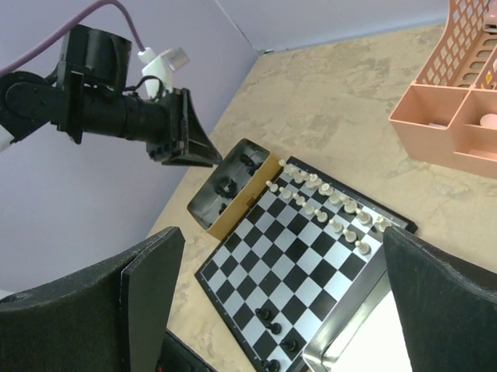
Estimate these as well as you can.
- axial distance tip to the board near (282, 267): 6.5 inches.
